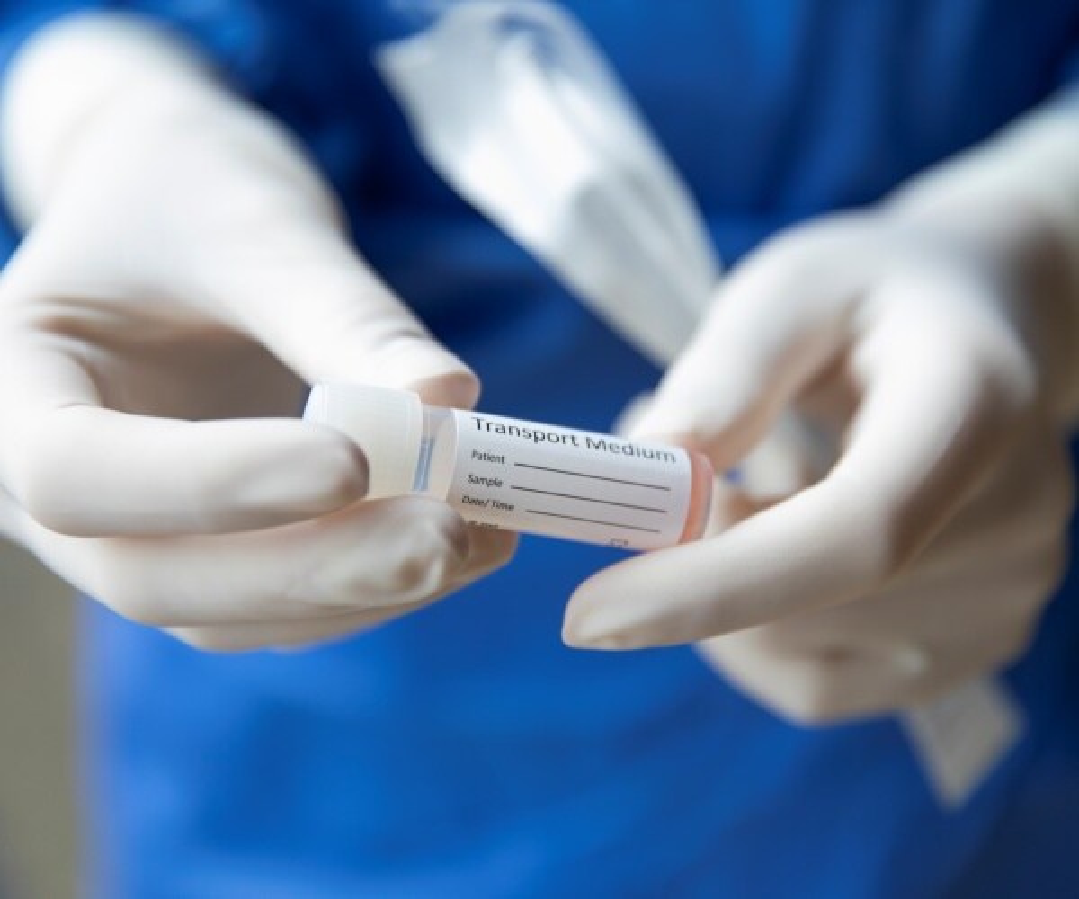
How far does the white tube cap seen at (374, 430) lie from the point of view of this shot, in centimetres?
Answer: 32 centimetres, roughly.
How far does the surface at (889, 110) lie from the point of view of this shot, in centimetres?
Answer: 45 centimetres, roughly.
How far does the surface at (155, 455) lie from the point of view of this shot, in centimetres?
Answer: 30 centimetres, roughly.
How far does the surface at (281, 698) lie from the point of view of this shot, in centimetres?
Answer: 46 centimetres, roughly.
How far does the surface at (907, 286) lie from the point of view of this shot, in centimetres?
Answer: 40 centimetres, roughly.
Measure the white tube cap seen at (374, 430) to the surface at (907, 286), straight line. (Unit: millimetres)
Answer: The distance is about 133 millimetres.
